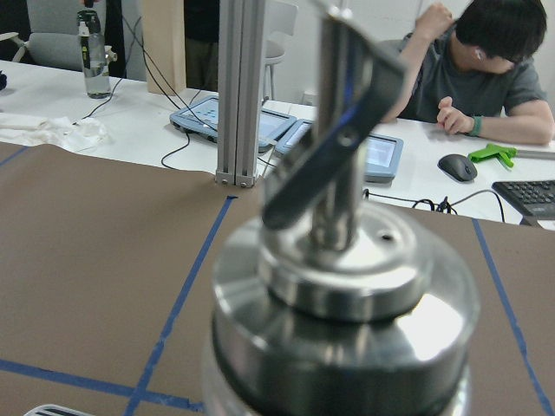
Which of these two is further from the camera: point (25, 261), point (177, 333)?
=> point (25, 261)
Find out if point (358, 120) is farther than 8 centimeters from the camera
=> Yes
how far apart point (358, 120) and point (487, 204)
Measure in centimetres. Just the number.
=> 87.3
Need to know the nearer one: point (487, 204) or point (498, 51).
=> point (487, 204)
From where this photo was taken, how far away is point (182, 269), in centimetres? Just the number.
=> 51.1
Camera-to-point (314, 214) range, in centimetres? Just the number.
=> 15.9
